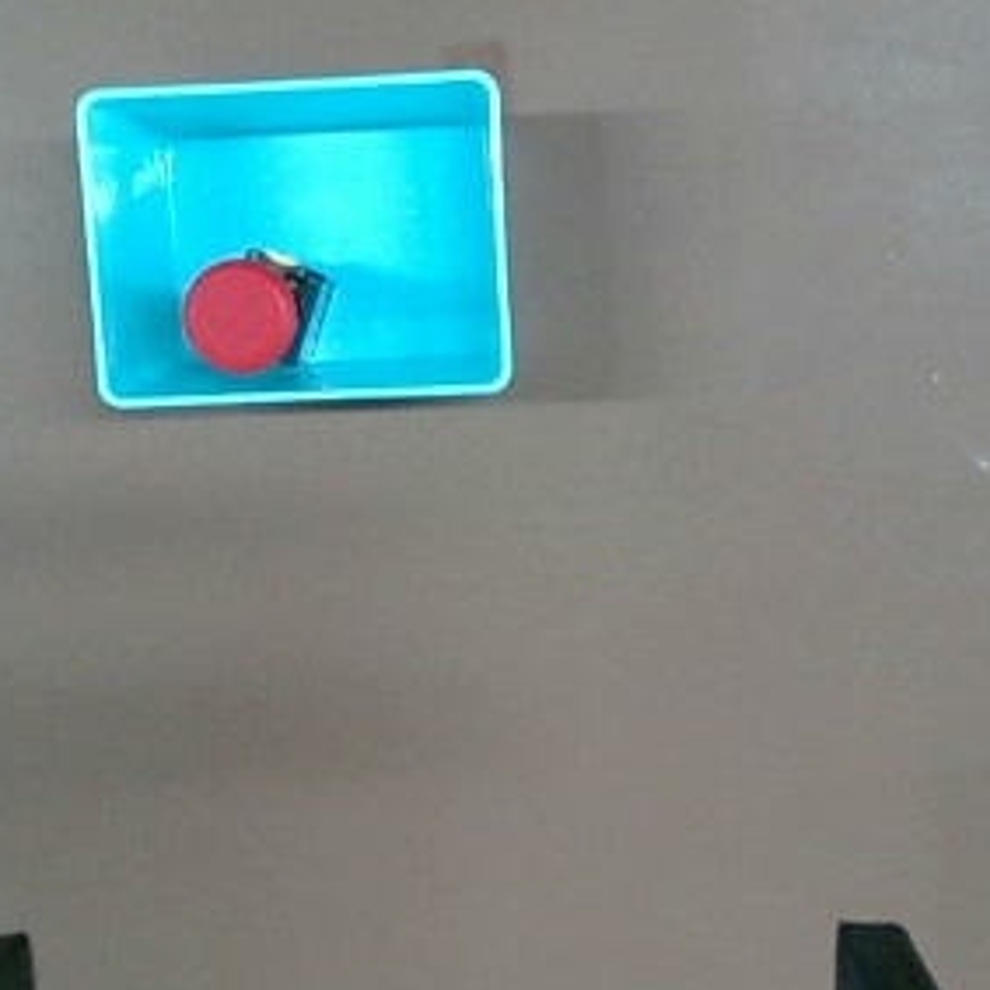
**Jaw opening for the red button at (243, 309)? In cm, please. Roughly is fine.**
4

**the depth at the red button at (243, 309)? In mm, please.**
463

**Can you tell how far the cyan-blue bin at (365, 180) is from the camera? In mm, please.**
533

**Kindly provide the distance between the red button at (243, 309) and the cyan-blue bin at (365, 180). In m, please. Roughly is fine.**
0.10

